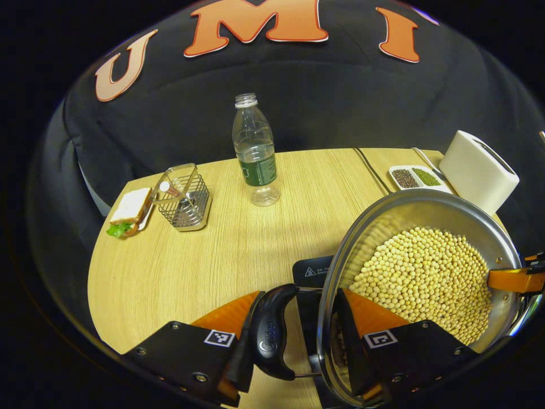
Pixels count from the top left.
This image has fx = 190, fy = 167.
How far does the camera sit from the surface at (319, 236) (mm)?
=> Depth: 270 mm.
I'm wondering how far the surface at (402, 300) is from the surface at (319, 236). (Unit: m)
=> Best guess: 0.167 m.
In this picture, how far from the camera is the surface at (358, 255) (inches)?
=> 6.0 in from the camera.
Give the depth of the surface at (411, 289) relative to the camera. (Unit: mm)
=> 124 mm or so.
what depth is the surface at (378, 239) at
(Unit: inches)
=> The camera is 6.3 in from the surface at (378, 239).
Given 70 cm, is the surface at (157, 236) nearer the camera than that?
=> yep
